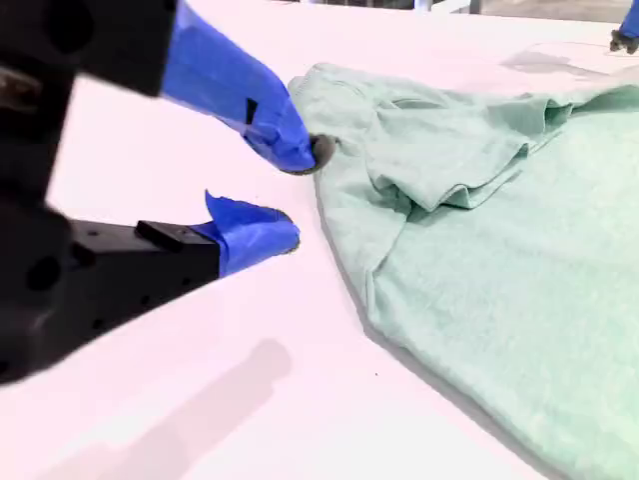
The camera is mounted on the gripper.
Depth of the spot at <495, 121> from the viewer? Roughly 22.0 centimetres
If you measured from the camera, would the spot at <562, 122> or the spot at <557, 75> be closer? The spot at <562, 122>
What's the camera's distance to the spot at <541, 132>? Roughly 20.8 centimetres
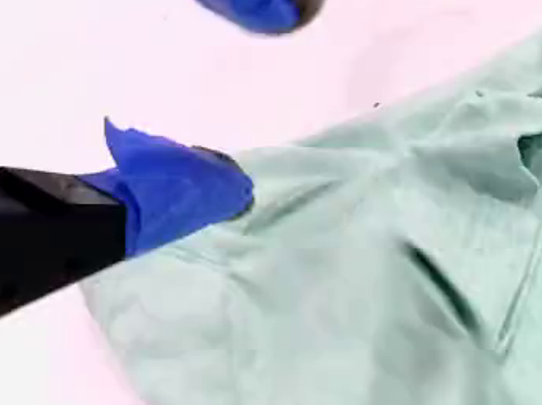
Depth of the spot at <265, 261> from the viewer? Roughly 18.6 centimetres
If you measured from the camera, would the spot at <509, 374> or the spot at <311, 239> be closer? The spot at <509, 374>
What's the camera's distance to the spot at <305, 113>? Roughly 22.3 centimetres
